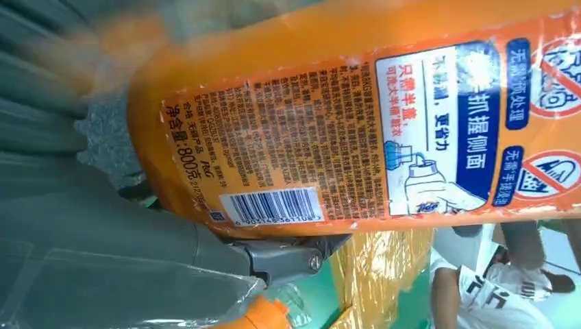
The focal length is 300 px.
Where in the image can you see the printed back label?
(329, 137)

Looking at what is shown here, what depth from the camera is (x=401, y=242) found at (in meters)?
0.55
